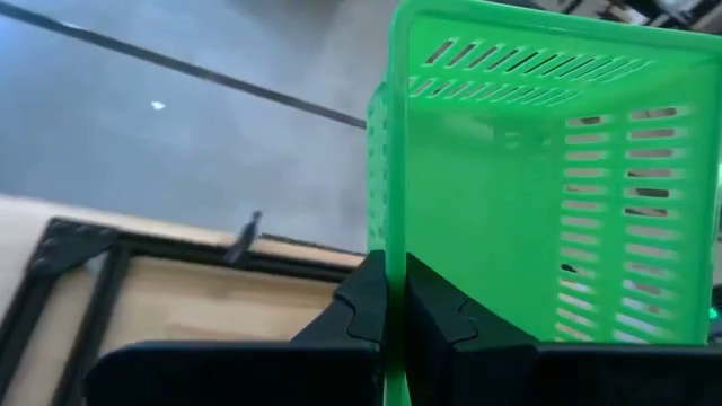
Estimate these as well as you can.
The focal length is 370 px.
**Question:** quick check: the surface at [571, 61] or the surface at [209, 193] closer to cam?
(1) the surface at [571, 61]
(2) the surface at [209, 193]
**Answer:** (1)

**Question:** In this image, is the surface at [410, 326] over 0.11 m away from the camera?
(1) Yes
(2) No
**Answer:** (2)

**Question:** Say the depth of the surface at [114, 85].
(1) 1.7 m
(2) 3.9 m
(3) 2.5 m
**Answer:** (1)

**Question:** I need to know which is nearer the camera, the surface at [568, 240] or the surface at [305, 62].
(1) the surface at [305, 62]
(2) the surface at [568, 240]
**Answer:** (2)

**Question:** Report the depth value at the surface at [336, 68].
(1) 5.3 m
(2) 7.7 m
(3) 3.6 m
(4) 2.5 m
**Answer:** (4)

